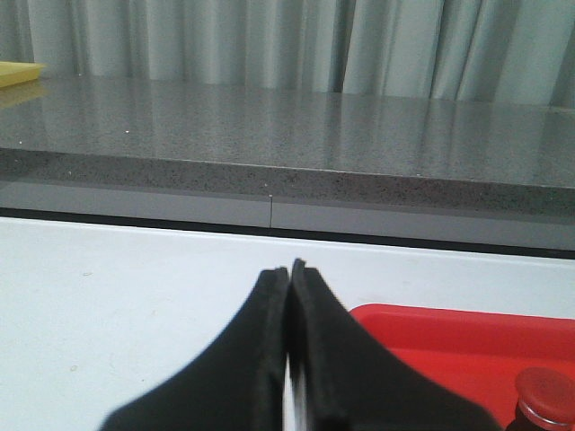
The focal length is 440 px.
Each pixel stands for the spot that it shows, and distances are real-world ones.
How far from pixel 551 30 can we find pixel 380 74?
0.405 meters

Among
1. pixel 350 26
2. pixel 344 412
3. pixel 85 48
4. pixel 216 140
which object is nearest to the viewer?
pixel 344 412

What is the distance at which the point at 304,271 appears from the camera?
0.386 ft

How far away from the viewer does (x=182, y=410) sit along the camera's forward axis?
6.1 cm

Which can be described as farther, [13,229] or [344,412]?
[13,229]

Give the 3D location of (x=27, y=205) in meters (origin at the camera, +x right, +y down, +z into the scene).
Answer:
(-0.348, 0.013, 0.593)

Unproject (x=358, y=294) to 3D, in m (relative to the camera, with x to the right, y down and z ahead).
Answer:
(0.075, 0.104, 0.467)

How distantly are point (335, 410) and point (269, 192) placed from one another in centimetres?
49.5

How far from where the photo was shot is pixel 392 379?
0.068m

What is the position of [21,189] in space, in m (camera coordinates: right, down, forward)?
(-0.349, -0.009, 0.581)

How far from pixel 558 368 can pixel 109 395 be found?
36.3 centimetres

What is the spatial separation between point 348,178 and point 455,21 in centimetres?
70.6

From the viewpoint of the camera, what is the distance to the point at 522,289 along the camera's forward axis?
1.607 feet

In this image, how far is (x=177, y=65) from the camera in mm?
1141

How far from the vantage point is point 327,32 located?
3.481 ft

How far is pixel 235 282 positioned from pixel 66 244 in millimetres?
220

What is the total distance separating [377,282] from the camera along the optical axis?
489mm

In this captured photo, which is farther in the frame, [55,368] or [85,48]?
[85,48]

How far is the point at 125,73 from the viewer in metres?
1.169

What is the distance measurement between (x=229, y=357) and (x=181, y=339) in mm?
337

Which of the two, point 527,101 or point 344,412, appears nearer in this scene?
point 344,412

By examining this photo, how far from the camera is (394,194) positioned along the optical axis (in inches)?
21.20

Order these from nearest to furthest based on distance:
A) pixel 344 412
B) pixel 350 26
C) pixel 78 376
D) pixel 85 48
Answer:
pixel 344 412 < pixel 78 376 < pixel 350 26 < pixel 85 48
